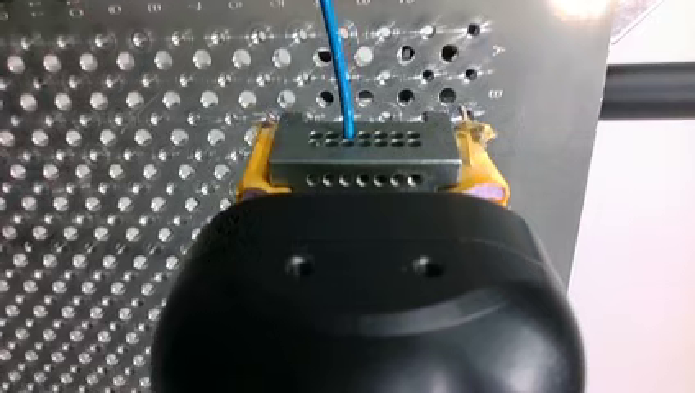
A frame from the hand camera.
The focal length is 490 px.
viewer distance to the grey connector located at (366, 154): 0.123 m
camera depth of point (523, 179): 0.258 m
point-to-point distance the grey connector located at (366, 154)–point (685, 61): 0.237 m
point (499, 99) depth (from camera): 0.241 m
camera depth of point (643, 226): 0.302 m
point (177, 244) camera depth: 0.296 m
